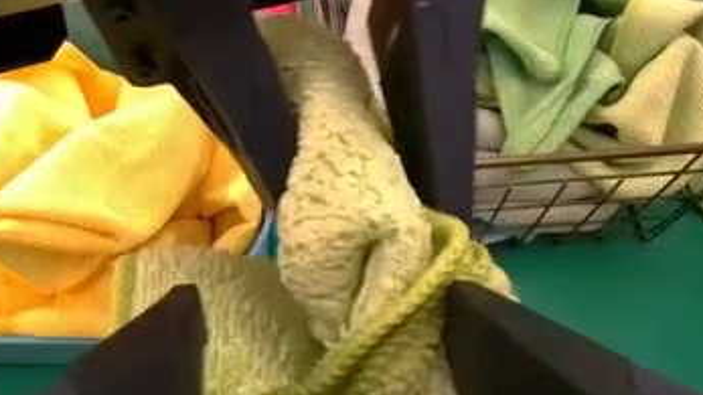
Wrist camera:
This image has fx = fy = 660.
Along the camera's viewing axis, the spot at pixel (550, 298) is 39.6 centimetres out.
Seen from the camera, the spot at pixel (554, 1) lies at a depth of 36.9 centimetres.
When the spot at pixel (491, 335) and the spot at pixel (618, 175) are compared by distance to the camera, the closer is the spot at pixel (491, 335).
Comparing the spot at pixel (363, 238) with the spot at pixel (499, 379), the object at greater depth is the spot at pixel (363, 238).
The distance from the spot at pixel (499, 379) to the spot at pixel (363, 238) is 3.3 centimetres.
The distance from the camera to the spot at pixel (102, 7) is 12.3 centimetres.
